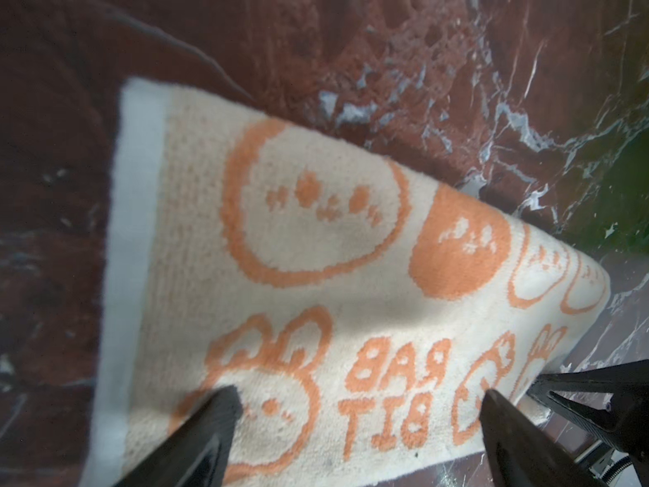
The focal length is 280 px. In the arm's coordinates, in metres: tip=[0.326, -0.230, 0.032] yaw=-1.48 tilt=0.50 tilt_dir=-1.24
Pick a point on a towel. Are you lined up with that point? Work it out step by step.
Towel: pixel (309, 276)
Going straight down, the gripper lands at: (336, 379)
Offset right in the picture ≈ -0.007 m
Offset up in the picture ≈ 0.042 m
Picture right, in the arm's axes = (cos(yaw), sin(yaw)) = (cos(-1.48), sin(-1.48)) = (0.091, -0.996)
Picture up, in the arm's axes = (-sin(yaw), cos(yaw)) = (0.996, 0.091)
Move = offset right × picture right + offset up × picture up = -0.007 × (0.091, -0.996) + 0.042 × (0.996, 0.091) = (0.041, 0.011) m
Goal = tip + move = (0.326, -0.230) + (0.041, 0.011) = (0.367, -0.219) m
Length of the move = √(0.041² + 0.011²) = 0.042 m
Lined up (within 0.02 m)? 0.042 ≥ 0.02, so no
